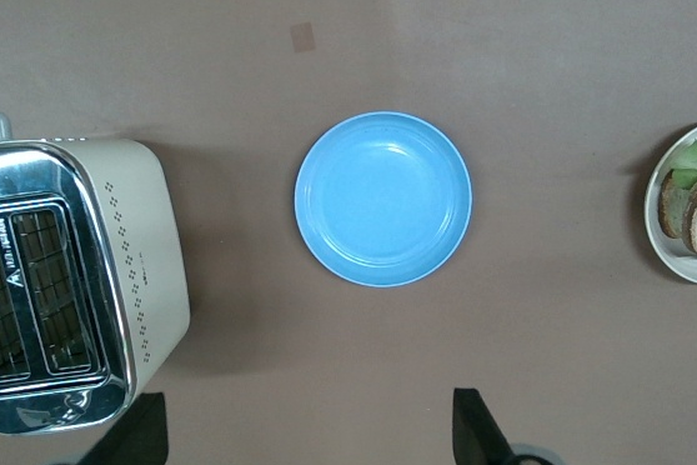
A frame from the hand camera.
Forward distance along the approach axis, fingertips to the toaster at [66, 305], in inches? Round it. 10
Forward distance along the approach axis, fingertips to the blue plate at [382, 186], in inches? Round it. 16
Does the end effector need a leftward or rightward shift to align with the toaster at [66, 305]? left
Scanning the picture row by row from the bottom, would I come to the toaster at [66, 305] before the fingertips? No
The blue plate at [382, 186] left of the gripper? No
